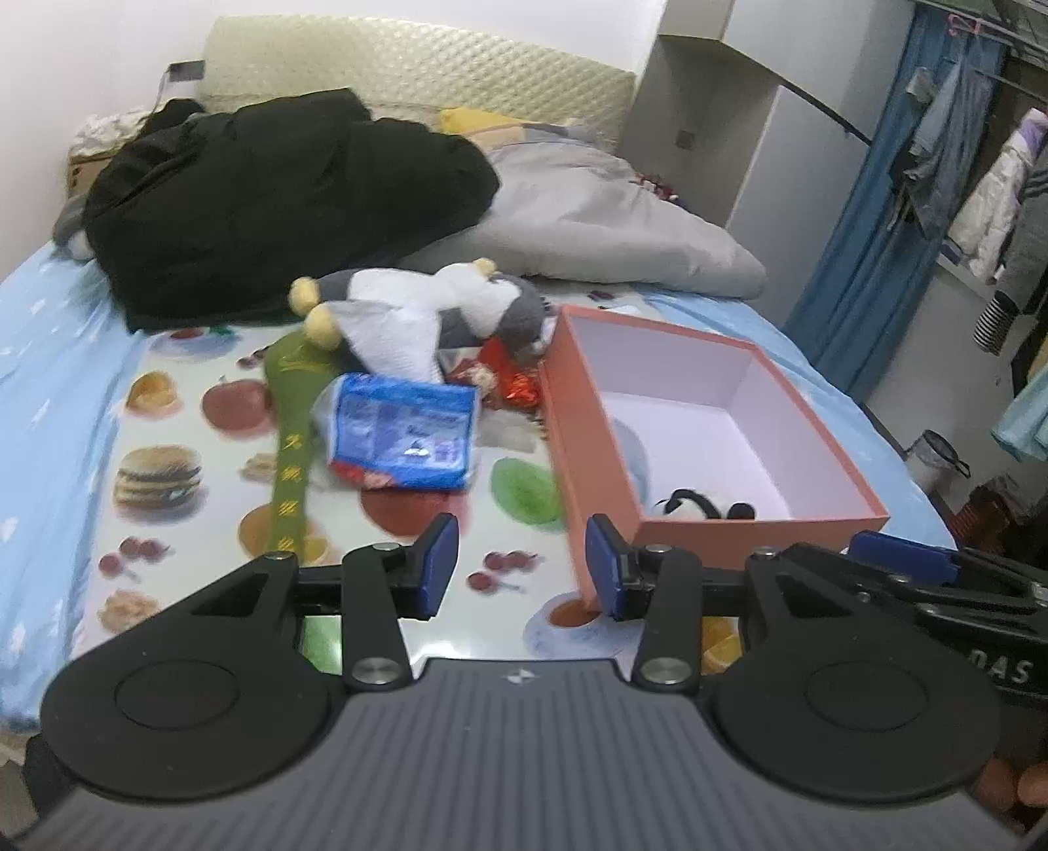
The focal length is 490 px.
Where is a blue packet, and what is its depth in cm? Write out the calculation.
Pixel: (394, 433)
Opposite edges: (318, 426), (473, 442)
Size in pixels = √((473 − 318)² + (442 − 426)²) = 156 px
Actual size ≈ 15.0 cm
Distance = focal length × actual size ÷ size in pixels = 490 × 15.0 ÷ 156 = 47.1 cm
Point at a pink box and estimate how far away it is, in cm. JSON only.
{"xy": [718, 423], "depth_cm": 67.1}
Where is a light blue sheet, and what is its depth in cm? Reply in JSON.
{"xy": [915, 521], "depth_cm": 60.3}
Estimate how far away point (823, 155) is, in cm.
171.5
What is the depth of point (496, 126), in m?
1.416
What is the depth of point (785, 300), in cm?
228.1
